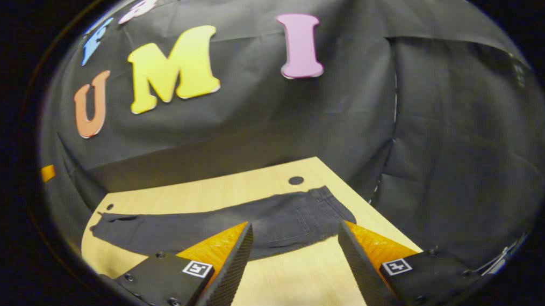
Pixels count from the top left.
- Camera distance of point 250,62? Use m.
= 0.558
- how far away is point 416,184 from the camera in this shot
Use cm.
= 65.1
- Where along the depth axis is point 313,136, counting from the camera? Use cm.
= 72.2
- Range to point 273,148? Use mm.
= 703
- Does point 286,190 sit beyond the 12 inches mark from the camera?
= Yep
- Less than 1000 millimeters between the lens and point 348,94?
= Yep
